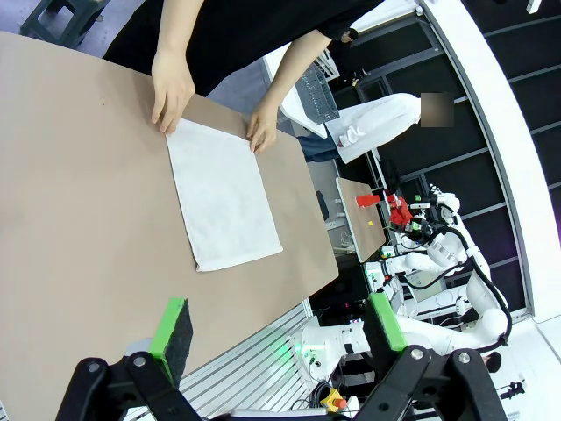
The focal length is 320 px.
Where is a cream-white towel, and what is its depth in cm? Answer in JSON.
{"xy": [219, 183], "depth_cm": 73.0}
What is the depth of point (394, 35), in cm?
355.1
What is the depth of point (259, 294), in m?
0.732
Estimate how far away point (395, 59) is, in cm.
358.0
